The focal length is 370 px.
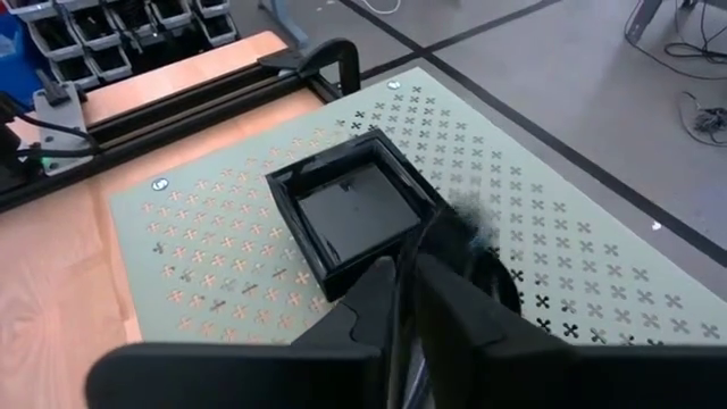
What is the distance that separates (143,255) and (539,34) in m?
2.432

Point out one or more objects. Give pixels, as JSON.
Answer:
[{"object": "dark plate", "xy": [471, 244]}]

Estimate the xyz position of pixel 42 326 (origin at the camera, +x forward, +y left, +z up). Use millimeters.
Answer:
(317, 281, -105)

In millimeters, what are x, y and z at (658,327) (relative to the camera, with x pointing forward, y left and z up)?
(157, -127, -52)

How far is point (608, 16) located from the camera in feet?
7.174

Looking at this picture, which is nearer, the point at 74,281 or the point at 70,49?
the point at 74,281

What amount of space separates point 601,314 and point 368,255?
0.359ft

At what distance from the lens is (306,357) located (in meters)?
0.035

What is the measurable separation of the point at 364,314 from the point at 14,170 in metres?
0.500

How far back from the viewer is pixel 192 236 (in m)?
0.189

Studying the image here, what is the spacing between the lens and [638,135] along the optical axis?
1586mm

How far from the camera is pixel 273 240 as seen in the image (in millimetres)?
187

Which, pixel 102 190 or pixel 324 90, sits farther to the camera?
pixel 324 90

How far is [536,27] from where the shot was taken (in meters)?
2.135

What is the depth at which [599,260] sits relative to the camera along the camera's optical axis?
17.7 centimetres

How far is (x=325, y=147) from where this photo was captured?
22.9 centimetres

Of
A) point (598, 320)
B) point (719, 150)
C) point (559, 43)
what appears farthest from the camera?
point (559, 43)

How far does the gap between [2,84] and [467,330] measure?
6.881 feet
